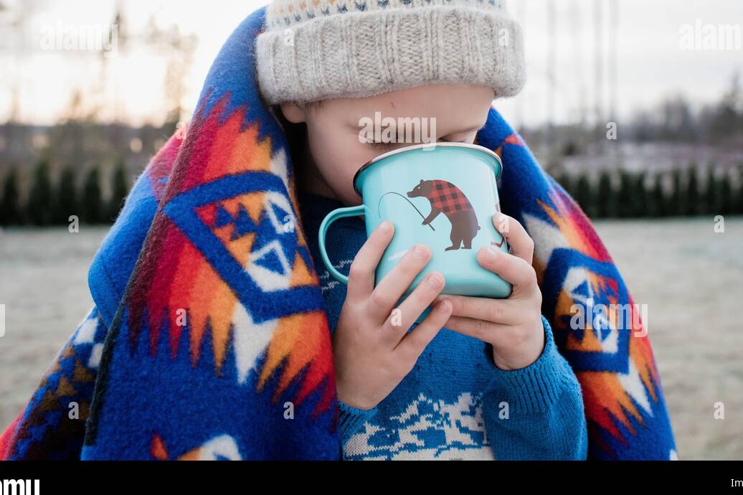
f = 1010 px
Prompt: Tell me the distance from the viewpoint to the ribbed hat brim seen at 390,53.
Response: 73.3 cm

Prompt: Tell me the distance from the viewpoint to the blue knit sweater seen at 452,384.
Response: 76.4 cm

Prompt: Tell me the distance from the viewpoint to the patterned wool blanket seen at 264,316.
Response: 69.3 cm

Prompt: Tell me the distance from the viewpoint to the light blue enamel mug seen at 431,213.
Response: 65.3 cm

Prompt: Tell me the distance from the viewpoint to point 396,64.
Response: 73.2 cm

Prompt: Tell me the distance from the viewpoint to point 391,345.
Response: 68.0 cm

